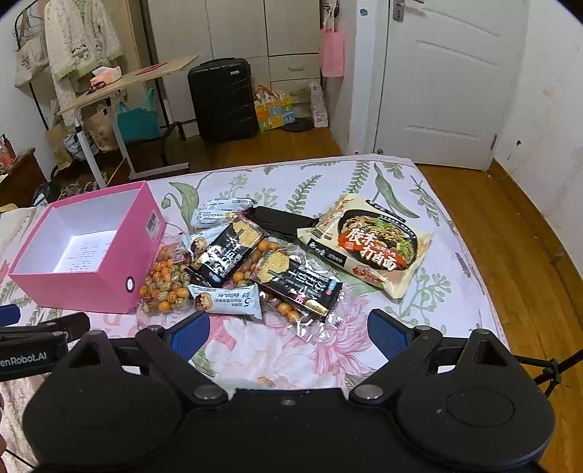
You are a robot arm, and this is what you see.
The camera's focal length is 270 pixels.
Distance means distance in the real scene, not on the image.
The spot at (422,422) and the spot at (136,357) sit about 3 inches from each other.
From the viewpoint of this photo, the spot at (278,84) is 60 inches away.
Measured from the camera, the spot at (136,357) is 3 inches away.
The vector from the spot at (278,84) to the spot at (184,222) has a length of 58 inches.
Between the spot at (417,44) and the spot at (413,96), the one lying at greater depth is the spot at (413,96).
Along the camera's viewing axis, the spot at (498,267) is 35 inches out.
